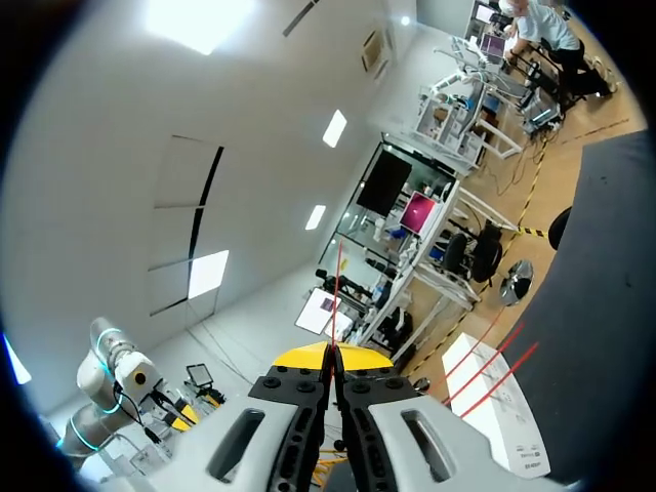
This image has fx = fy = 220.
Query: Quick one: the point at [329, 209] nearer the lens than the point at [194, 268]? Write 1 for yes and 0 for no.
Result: 0
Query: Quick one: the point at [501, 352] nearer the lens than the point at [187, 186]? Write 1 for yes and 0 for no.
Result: 1
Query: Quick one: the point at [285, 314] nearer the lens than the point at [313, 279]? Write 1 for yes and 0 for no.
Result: 1
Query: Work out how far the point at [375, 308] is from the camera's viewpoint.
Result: 6.4 ft
